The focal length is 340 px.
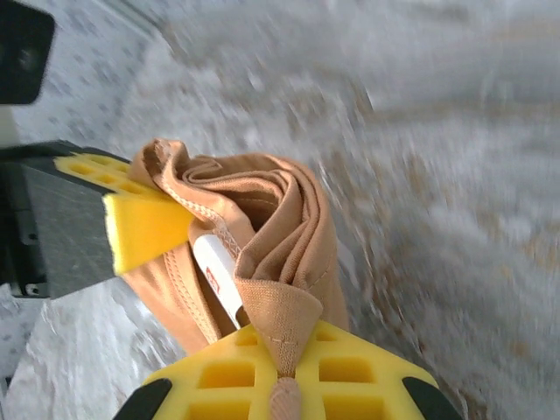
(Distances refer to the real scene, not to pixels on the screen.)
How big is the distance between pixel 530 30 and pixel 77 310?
0.601 metres

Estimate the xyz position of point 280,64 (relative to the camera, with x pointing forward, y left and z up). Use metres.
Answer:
(0.358, 0.001, 0.154)

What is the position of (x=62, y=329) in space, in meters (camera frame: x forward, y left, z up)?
(0.516, 0.333, -0.182)

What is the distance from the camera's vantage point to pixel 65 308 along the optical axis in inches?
20.93

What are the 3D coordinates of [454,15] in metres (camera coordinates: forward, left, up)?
(0.248, -0.127, 0.143)

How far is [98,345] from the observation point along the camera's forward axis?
0.437 metres

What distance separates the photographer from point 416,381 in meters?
0.061

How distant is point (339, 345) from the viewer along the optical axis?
0.076 metres

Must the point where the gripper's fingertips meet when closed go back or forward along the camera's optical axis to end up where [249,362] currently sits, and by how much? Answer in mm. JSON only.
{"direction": "back", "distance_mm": 22}

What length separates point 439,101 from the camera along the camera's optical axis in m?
0.237

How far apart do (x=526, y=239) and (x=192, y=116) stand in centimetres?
38.4

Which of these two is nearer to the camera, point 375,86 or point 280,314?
point 280,314

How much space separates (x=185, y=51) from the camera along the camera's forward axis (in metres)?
0.506

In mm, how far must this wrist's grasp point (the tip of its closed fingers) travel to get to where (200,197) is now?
59

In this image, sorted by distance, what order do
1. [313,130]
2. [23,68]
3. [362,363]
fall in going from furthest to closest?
[313,130], [23,68], [362,363]

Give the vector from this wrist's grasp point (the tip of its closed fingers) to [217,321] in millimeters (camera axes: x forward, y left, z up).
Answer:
(45, 27, -10)

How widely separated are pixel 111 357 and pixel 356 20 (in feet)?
1.497

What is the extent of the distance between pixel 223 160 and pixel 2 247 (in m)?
0.099

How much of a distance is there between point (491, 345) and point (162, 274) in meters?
0.175

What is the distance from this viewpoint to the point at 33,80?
156 mm

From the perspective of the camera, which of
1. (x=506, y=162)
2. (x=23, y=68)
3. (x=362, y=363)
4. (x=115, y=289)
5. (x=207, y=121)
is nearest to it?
(x=362, y=363)

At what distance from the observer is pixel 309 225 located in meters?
0.096

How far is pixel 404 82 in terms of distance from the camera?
25.9 cm

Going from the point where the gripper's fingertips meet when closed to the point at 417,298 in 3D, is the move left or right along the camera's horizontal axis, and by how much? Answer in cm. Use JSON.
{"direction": "right", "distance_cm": 8.4}

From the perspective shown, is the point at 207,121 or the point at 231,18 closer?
the point at 207,121

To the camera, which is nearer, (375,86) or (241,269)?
(241,269)

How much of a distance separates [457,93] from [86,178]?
0.230 m
